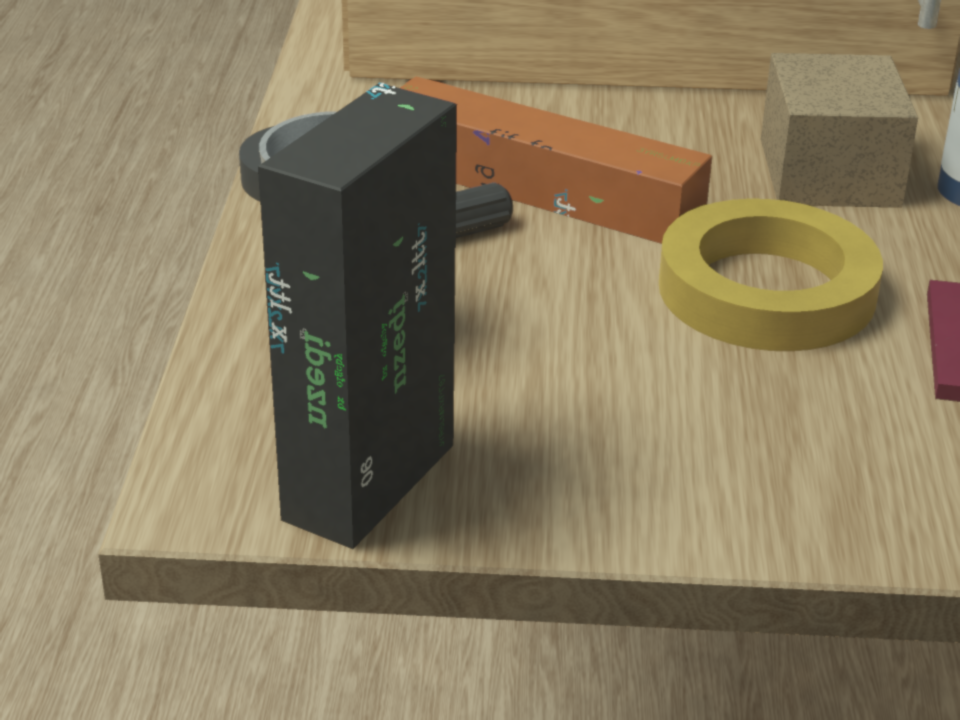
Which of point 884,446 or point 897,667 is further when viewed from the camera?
point 897,667

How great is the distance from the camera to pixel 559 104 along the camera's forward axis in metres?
1.08

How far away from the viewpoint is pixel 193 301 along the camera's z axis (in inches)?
34.80

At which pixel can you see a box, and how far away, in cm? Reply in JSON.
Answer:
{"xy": [838, 130], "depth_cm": 95.1}

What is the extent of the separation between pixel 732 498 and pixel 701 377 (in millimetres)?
94

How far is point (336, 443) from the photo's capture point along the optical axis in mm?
695

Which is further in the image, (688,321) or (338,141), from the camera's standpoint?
(688,321)

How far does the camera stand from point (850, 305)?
852 millimetres

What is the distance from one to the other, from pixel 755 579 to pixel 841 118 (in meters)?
0.34

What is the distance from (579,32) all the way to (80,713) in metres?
0.83

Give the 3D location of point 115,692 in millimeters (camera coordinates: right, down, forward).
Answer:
(-338, 309, 1574)

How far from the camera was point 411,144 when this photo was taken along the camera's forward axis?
0.66 metres

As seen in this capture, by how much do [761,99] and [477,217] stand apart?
0.26 metres

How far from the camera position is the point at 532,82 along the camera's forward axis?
1103 mm

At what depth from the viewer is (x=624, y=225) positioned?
0.95 m

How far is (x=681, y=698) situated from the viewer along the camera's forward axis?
1.58 m

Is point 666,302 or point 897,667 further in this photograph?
point 897,667

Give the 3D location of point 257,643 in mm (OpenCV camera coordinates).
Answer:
(-214, 272, 1631)
